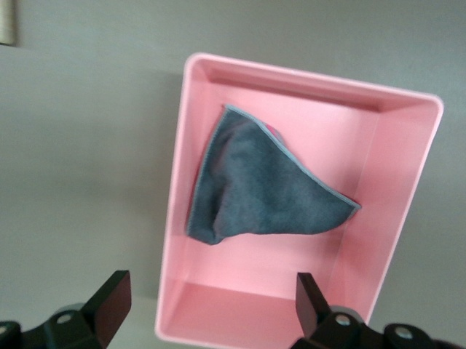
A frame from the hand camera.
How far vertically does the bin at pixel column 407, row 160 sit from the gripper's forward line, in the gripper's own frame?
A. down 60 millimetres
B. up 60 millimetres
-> B. up 60 millimetres
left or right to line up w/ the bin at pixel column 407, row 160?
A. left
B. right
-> B. right
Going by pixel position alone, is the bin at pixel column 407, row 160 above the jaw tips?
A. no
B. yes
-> B. yes
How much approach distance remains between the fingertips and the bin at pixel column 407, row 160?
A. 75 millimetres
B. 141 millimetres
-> B. 141 millimetres
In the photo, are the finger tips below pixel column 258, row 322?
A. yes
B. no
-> B. no
